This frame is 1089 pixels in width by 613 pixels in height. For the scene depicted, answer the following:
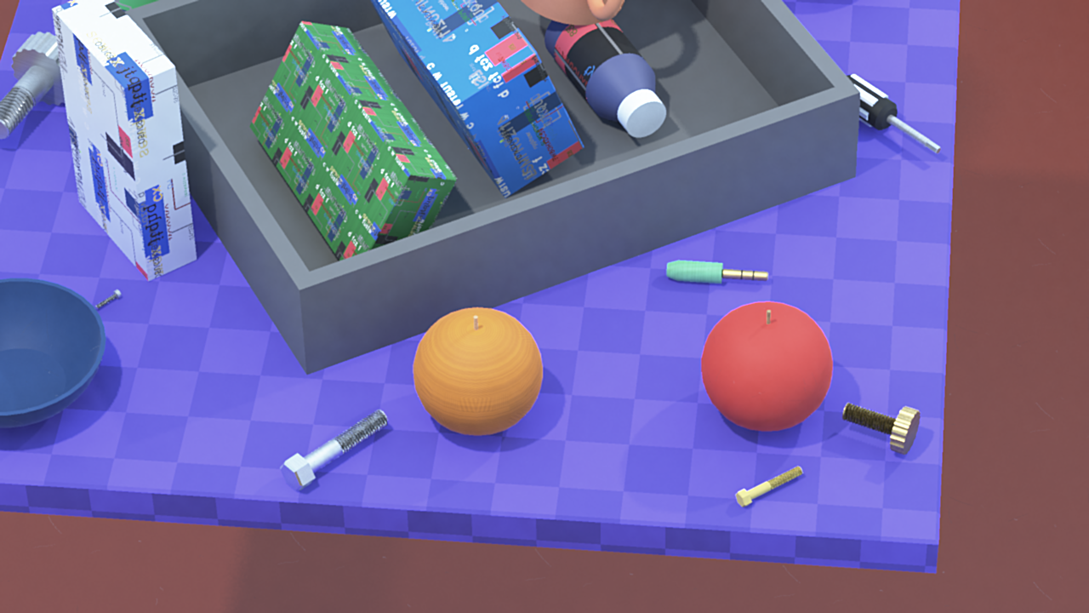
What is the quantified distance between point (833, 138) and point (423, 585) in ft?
3.700

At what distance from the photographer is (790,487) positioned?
2.295 metres

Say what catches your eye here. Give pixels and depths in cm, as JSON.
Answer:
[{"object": "plug", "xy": [709, 272], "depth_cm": 241.5}]

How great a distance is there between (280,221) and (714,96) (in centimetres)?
31.3

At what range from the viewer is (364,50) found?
8.121ft

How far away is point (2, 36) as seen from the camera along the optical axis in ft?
13.303

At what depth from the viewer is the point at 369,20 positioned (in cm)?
260.4

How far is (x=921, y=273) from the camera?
2.427m

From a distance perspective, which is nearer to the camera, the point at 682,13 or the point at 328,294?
the point at 328,294

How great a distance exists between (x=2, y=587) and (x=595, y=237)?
4.067ft

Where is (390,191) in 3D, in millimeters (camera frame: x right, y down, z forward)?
(-97, -73, 2375)

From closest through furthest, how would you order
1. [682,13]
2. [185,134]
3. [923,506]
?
1. [923,506]
2. [185,134]
3. [682,13]

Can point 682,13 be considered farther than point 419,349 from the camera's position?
Yes

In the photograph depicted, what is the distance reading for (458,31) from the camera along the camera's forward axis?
2.439 meters

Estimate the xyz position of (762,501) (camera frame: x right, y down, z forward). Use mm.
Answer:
(133, 119, 2287)

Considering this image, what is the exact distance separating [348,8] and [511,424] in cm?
41.0

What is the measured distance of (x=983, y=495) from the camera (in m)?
3.549

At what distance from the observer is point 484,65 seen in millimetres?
2415
